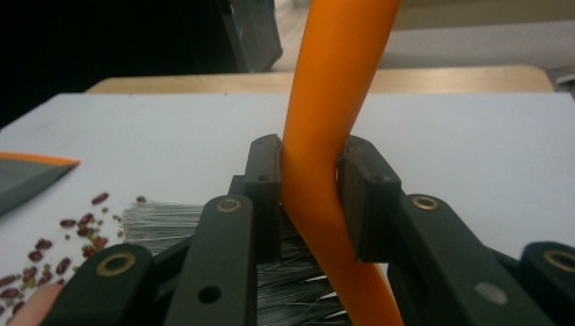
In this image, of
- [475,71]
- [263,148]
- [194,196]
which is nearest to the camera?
[263,148]

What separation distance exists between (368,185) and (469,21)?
1.500 m

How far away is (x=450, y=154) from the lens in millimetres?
262

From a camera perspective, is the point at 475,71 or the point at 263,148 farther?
the point at 475,71

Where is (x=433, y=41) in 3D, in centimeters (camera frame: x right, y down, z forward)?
(85.6, -70.9, 171.3)

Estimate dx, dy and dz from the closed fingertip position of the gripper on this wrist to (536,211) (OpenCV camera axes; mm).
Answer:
(166, 27, 93)

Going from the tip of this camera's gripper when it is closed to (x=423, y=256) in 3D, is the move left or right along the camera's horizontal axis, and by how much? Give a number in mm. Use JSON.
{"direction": "right", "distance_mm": 19}

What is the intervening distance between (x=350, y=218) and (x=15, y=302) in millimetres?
295

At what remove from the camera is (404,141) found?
0.287 meters

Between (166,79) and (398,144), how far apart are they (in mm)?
478

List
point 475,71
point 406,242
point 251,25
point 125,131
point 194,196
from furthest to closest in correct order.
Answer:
1. point 251,25
2. point 125,131
3. point 475,71
4. point 194,196
5. point 406,242

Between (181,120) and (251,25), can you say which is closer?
(181,120)

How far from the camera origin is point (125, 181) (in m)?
0.329

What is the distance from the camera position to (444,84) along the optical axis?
1.217 feet

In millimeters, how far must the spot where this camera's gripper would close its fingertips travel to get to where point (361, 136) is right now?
207

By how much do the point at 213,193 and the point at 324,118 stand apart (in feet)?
0.732

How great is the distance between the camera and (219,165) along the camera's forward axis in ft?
1.041

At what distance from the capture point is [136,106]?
1.558 feet

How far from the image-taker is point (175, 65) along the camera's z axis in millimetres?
1502

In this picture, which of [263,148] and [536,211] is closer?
[263,148]

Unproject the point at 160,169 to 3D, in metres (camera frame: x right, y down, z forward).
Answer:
(-0.143, 0.007, 0.333)

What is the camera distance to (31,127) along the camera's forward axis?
1.618 feet

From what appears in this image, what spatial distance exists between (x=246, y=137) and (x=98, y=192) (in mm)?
174

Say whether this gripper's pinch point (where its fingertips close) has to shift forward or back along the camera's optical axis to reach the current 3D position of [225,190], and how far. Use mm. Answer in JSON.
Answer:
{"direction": "forward", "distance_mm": 172}

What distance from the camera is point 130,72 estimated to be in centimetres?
147.2

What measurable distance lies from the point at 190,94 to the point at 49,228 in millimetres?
261

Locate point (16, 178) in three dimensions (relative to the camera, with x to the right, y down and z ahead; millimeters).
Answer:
(-345, 20, 374)
